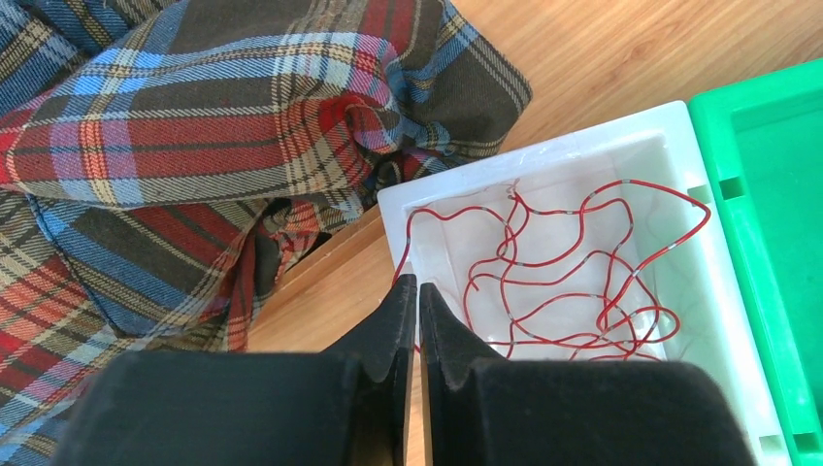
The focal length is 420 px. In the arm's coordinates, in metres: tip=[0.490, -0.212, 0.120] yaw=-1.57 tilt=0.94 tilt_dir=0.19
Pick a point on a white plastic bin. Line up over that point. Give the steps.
White plastic bin: pixel (641, 146)
Spot straight below the gripper: (459, 277)
Error right in the image ≈ 0.080 m
Error up in the image ≈ 0.055 m
Image right, in the arm's axes = (cos(yaw), sin(yaw)) = (cos(-1.57), sin(-1.57)) = (0.001, -1.000)
Image up, in the arm's axes = (-sin(yaw), cos(yaw)) = (1.000, 0.001)
Move = error right × image right + error up × image up = 0.080 × (0.001, -1.000) + 0.055 × (1.000, 0.001) = (0.055, -0.080) m
Target = tip + move = (0.490, -0.212) + (0.055, -0.080) = (0.545, -0.292) m
Length of the move = √(0.055² + (-0.080)²) = 0.097 m
Lined up to begin with (within 0.02 m)? 0.097 ≥ 0.02, so no
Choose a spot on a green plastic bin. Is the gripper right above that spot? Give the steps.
Green plastic bin: pixel (755, 116)
Spot straight below the gripper: (459, 277)
Error right in the image ≈ 0.119 m
Error up in the image ≈ 0.065 m
Image right, in the arm's axes = (cos(yaw), sin(yaw)) = (cos(-1.57), sin(-1.57)) = (0.001, -1.000)
Image up, in the arm's axes = (-sin(yaw), cos(yaw)) = (1.000, 0.001)
Move = error right × image right + error up × image up = 0.119 × (0.001, -1.000) + 0.065 × (1.000, 0.001) = (0.065, -0.119) m
Target = tip + move = (0.490, -0.212) + (0.065, -0.119) = (0.555, -0.331) m
Length of the move = √(0.065² + (-0.119)²) = 0.136 m
Lined up (within 0.02 m)? 0.136 ≥ 0.02, so no
